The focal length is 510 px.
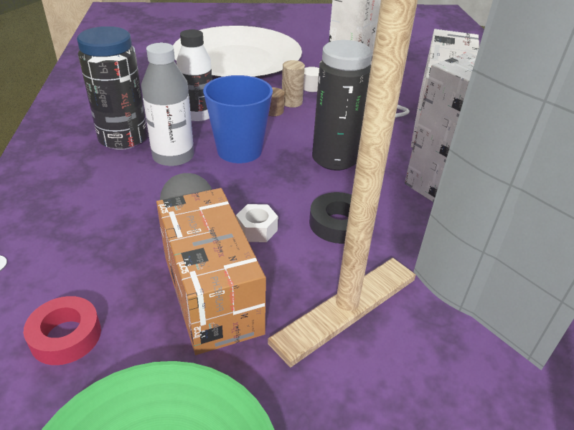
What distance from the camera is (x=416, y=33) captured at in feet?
3.394

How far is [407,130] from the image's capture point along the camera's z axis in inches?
28.97

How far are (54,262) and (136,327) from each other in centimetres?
12.5

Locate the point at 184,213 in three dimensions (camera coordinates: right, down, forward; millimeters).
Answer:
(-92, -1, 459)

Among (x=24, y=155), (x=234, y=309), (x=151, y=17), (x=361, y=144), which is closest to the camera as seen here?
(x=361, y=144)

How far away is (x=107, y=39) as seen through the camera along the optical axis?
58.8cm

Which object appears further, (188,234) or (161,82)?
(161,82)

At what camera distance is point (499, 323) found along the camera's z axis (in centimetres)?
31.0

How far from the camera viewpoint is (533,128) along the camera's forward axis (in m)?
0.247

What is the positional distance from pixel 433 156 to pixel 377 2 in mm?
322

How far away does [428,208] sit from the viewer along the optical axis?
59.9 centimetres

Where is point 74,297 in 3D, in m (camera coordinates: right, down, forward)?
(-0.186, 0.073, 0.452)

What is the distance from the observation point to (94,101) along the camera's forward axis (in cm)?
62.3

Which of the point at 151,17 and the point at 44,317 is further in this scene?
the point at 151,17

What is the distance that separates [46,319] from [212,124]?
302mm

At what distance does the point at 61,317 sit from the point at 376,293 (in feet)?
0.927

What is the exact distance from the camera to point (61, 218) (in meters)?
0.561
